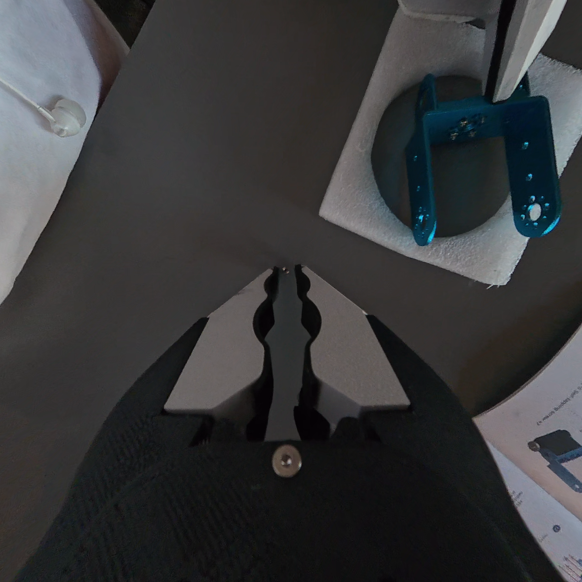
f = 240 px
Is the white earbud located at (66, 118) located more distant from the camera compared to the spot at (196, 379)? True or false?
True.

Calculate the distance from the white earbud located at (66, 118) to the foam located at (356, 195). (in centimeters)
16.9

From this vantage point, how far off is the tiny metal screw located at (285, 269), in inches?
6.1

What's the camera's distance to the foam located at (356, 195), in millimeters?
139

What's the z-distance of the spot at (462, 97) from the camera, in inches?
5.6

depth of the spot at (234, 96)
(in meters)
0.146

